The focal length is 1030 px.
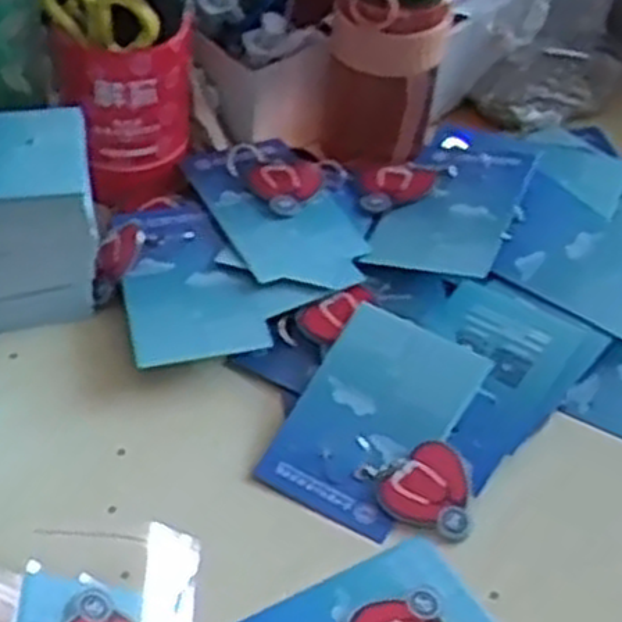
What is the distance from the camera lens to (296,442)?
0.579 metres

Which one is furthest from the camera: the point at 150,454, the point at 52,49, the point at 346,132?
the point at 346,132

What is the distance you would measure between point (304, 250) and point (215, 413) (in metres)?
0.132

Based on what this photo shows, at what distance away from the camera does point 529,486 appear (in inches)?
23.11

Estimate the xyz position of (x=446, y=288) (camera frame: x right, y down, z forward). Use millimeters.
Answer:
(84, -14, 670)

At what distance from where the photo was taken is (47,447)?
0.570 meters

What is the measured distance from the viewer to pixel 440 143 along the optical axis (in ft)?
2.533

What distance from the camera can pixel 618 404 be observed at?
64.2cm

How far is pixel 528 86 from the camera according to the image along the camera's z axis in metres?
0.851

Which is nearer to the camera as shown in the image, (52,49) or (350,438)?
(350,438)

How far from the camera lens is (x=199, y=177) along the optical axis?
720mm

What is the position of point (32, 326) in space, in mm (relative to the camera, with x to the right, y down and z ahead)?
(-174, 10, 626)

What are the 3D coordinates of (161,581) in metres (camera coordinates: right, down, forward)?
(-0.076, 0.138, 0.513)

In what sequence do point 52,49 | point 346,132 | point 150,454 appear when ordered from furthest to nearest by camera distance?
point 346,132 → point 52,49 → point 150,454

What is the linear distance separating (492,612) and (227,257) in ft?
0.888

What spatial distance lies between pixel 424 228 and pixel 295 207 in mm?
85

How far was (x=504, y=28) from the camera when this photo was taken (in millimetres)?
834

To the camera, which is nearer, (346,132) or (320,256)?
(320,256)

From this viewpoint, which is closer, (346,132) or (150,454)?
(150,454)

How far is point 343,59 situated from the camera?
2.418ft

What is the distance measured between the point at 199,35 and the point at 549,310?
0.309 metres

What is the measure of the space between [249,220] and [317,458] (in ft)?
0.610

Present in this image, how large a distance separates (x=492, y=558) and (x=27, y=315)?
0.307 m
